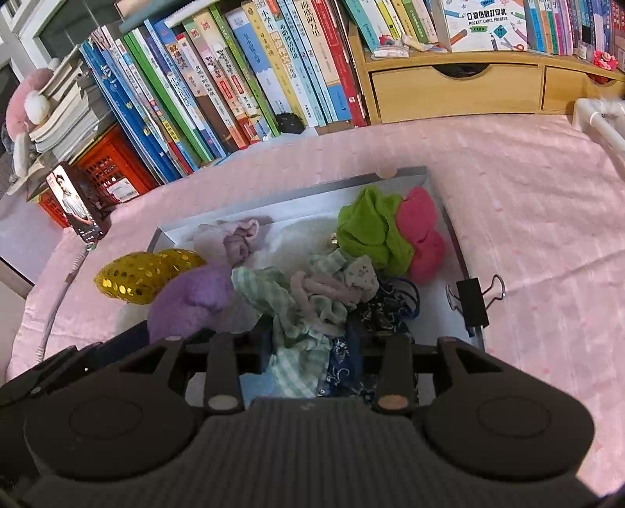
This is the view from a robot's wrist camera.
Is the spot at pixel (111, 207) less than 20 centimeters out from the lens?
[A] Yes
[B] No
Answer: [B] No
What's the distance from my viewpoint to the spot at pixel (431, 352)?
[A] 13.0 centimeters
[B] 8.4 centimeters
[C] 20.1 centimeters
Answer: [B] 8.4 centimeters
Any idea how far the spot at pixel (431, 352) is from the spot at pixel (408, 184)?
[A] 3.6 centimeters
[B] 6.3 centimeters
[C] 11.0 centimeters
[D] 19.1 centimeters
Answer: [D] 19.1 centimeters
Depth difference? the spot at pixel (82, 200) vs. the spot at pixel (205, 295).
[A] 21.1 centimeters
[B] 13.8 centimeters
[C] 9.0 centimeters
[D] 5.9 centimeters
Answer: [A] 21.1 centimeters
At what distance from the camera does the spot at pixel (373, 136) appear?
[A] 20.9 centimeters
[B] 13.1 centimeters
[C] 8.2 centimeters
[D] 33.4 centimeters
Answer: [D] 33.4 centimeters
